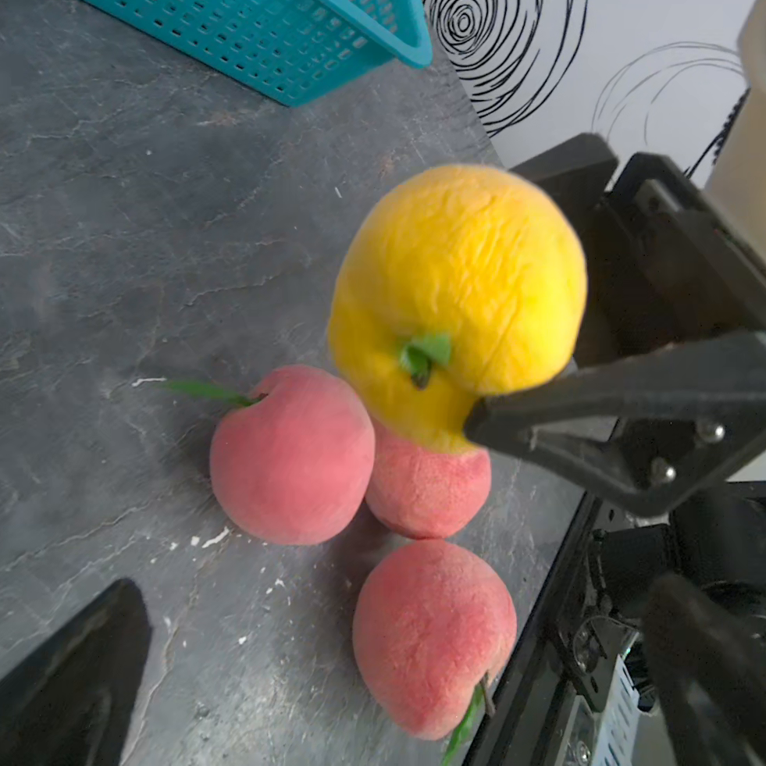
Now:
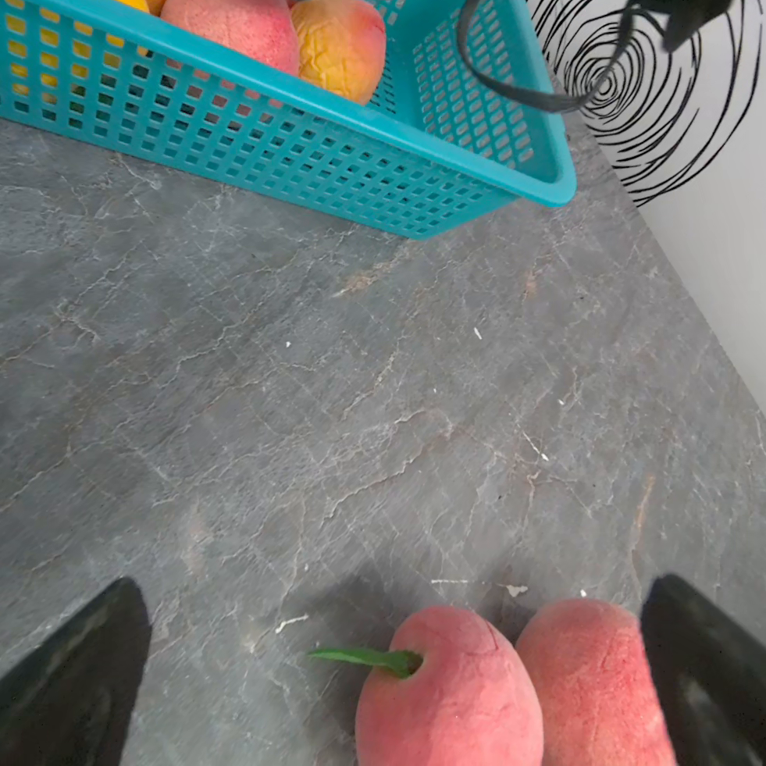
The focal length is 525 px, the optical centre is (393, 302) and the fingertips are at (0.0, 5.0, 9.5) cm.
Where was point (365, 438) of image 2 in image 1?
[227, 249]
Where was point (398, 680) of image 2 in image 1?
[251, 405]
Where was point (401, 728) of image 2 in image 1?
[251, 429]
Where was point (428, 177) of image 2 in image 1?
[299, 20]
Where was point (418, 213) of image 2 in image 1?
[290, 69]
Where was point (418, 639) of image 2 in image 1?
[271, 383]
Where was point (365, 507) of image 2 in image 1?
[224, 304]
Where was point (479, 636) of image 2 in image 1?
[324, 373]
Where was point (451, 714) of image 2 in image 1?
[295, 410]
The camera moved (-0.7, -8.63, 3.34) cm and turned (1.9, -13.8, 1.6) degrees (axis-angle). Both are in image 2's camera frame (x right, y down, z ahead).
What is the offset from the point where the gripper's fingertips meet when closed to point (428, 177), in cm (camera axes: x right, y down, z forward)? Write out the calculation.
Same point in image 1: (299, 20)
Lens distortion: small
Corrected for the turn = (299, 20) rotated by (-1.9, 13.8, -1.6) degrees = (420, 47)
Parallax in y = 47 − 177 = -130 px
Pixels from centre = 47 − 302 = -255 px
Depth = (focal length × move down − pixels from centre × move ahead) / parallax = (525 × (-8.63) − (-255) × 3.34) / (-130) = (-4530.75 − (-851.7)) / (-130) = -3679.05 / (-130) = 28.3 cm
Right of the camera ≈ 1.9 cm
Down from the camera ≈ -6.3 cm
Offset = (right, down, depth) − fingertips = (1.9, -6.3, 28.3) − (0.0, 5.0, 9.5) = (1.9, -11.3, 18.8) cm
If I closed now, would that point be between the fingertips? no
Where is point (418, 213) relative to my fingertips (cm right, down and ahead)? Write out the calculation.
Same point in image 1: (290, 69)
Lens distortion: small, but non-square pixels can throw off triangulation
Estimated depth ≈ 32.7 cm
Right of the camera ≈ 1.5 cm
Down from the camera ≈ -5.2 cm
Offset = (right, down, depth) − fingertips = (1.5, -5.2, 32.7) − (0.0, 5.0, 9.5) = (1.5, -10.2, 23.2) cm
If I closed now, would that point be between the fingertips? no
